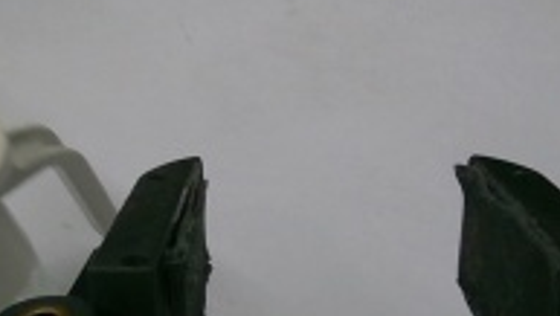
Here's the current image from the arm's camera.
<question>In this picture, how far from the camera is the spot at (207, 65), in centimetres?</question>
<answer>Approximately 39.9 cm</answer>
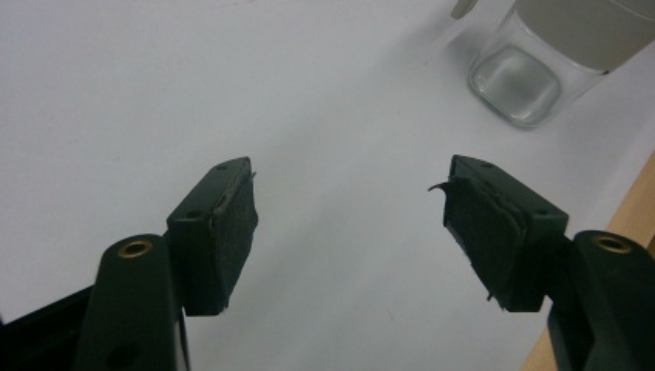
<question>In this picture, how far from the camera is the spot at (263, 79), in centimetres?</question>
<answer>Approximately 25.5 cm</answer>
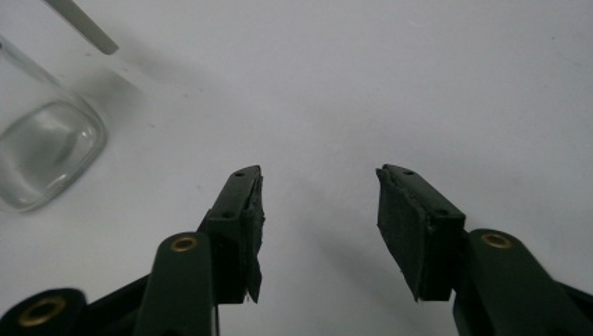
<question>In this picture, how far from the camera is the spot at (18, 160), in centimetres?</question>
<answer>Approximately 19.0 cm</answer>
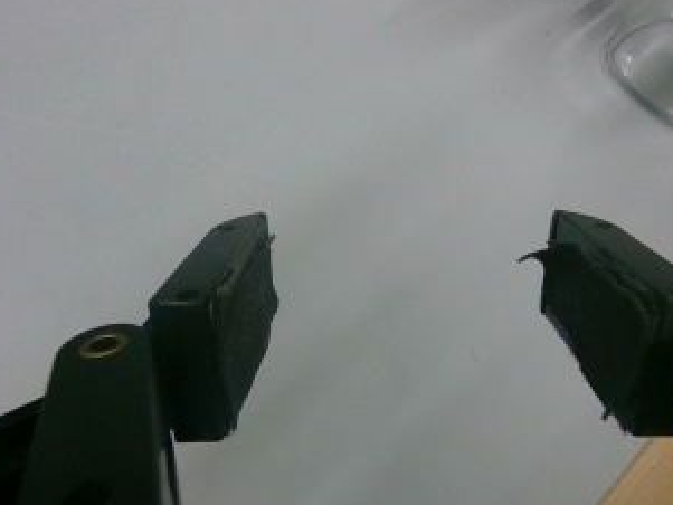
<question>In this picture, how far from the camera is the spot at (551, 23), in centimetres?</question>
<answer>Approximately 28.0 cm</answer>
